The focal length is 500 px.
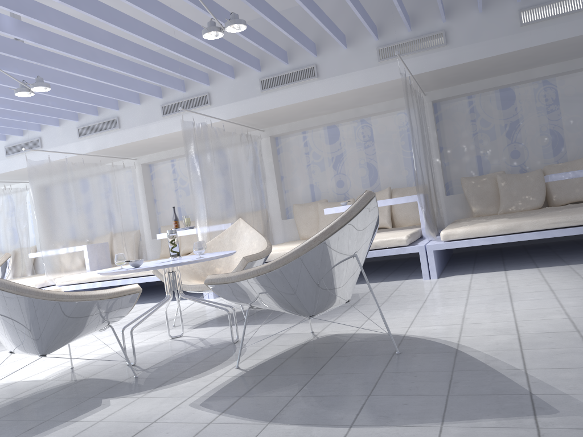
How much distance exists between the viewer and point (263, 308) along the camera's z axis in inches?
102

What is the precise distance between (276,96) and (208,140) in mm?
998

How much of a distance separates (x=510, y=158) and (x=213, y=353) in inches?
186

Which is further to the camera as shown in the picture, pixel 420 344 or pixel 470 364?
pixel 420 344

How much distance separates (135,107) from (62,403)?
498 cm

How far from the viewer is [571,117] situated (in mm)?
5833

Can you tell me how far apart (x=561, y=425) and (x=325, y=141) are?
577 centimetres

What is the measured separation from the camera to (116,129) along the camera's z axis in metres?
6.72

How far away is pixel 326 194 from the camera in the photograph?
6.96m

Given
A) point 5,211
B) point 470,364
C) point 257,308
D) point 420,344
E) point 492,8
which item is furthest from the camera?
point 5,211

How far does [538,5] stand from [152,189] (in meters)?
5.78

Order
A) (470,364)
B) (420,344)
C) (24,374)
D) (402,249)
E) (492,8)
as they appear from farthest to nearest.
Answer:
(492,8)
(402,249)
(24,374)
(420,344)
(470,364)

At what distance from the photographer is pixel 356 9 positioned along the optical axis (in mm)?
4501

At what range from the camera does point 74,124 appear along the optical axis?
6.98 metres

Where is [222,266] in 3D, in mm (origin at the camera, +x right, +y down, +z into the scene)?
(-571, 397, 4165)

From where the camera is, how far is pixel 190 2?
3.90m

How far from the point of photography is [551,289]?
319 cm

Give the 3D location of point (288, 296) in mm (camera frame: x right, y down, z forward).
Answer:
(-11, 351, 2264)

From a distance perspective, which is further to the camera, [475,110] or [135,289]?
[475,110]

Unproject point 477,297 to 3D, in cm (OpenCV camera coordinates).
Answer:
(122, 51, 329)

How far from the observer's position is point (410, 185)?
21.4 feet

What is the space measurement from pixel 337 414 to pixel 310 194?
17.8 feet

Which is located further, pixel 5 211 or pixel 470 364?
pixel 5 211
